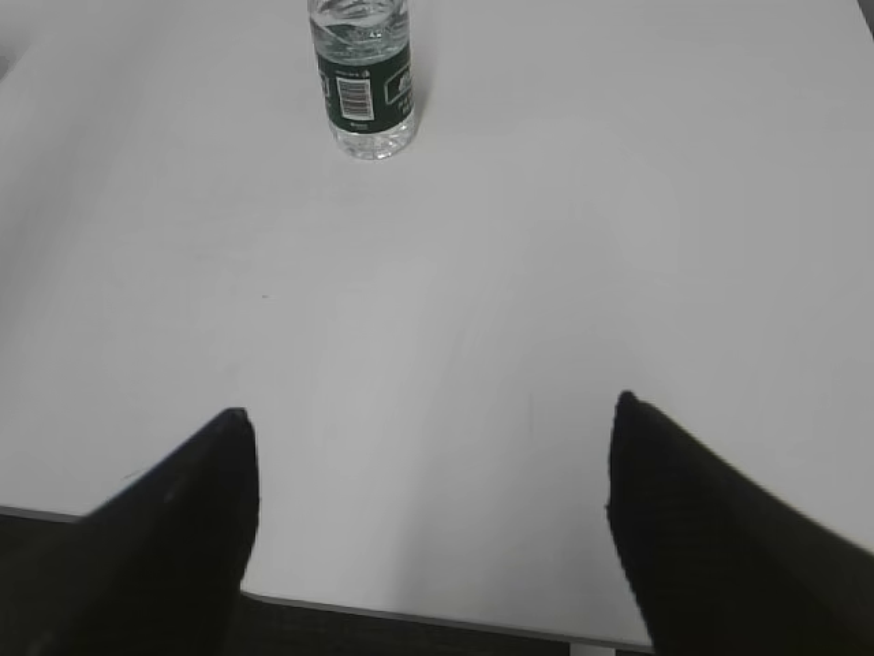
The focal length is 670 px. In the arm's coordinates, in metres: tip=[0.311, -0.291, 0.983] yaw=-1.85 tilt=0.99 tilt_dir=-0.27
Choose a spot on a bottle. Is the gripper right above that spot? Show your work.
Bottle: at (363, 79)
Spot straight below the gripper: (432, 618)
Error right in the image ≈ -0.039 m
Error up in the image ≈ 0.297 m
Image right, in the arm's axes = (cos(yaw), sin(yaw)) = (cos(-1.85), sin(-1.85)) = (-0.276, -0.961)
Image up, in the arm's axes = (-sin(yaw), cos(yaw)) = (0.961, -0.276)
Move = error right * image right + error up * image up = -0.039 * (-0.276, -0.961) + 0.297 * (0.961, -0.276) = (0.296, -0.044) m
Goal = tip + move = (0.311, -0.291) + (0.296, -0.044) = (0.607, -0.335) m
Length of the move = sqrt(0.296^2 + (-0.044)^2) = 0.299 m
Lined up (within 0.02 m)? 0.299 >= 0.02, so no
